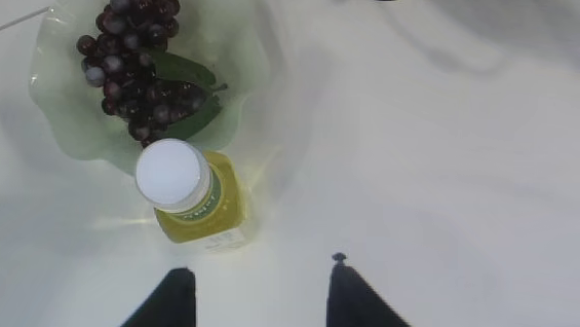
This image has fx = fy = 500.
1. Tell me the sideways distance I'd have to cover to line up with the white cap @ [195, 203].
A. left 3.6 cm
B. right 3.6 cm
A. left 3.6 cm
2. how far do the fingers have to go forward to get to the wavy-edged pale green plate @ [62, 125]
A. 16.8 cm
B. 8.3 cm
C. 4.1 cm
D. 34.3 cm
D. 34.3 cm
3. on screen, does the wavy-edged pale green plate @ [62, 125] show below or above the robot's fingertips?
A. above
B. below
A. above
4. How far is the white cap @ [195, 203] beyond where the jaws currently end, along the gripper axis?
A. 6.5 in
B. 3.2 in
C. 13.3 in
A. 6.5 in
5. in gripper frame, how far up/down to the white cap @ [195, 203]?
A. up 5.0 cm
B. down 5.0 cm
B. down 5.0 cm
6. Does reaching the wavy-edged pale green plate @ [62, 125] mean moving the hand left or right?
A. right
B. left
B. left
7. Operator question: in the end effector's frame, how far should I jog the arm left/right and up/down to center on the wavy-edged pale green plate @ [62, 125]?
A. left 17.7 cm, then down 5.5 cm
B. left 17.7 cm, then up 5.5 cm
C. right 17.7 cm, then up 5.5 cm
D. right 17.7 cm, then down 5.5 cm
A. left 17.7 cm, then down 5.5 cm
